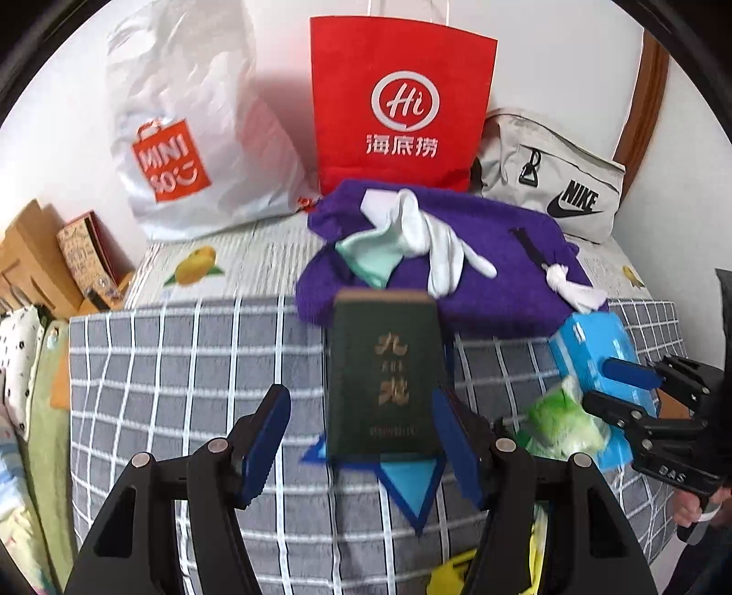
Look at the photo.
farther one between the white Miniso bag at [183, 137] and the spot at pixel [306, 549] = the white Miniso bag at [183, 137]
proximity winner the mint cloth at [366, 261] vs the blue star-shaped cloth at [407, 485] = the blue star-shaped cloth
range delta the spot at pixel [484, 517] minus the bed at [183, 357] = -0.06 m
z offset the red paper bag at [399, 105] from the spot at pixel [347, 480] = 0.09 m
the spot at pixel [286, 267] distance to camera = 0.31 m
